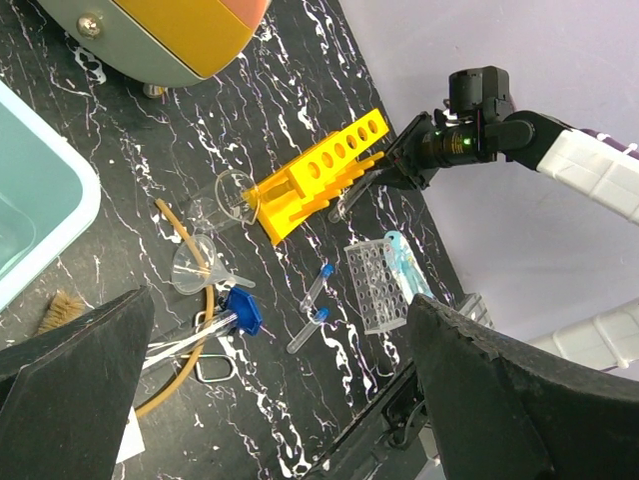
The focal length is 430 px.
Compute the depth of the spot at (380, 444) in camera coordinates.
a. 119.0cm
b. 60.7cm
b. 60.7cm
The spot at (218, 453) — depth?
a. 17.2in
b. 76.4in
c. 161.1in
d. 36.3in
a. 17.2in
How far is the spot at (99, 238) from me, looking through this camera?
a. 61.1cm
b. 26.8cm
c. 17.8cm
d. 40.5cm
d. 40.5cm
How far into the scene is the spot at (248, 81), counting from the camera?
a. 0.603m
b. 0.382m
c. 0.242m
a. 0.603m
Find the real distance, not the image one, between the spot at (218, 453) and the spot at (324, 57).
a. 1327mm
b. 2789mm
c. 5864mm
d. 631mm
d. 631mm
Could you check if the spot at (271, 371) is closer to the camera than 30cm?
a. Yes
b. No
b. No
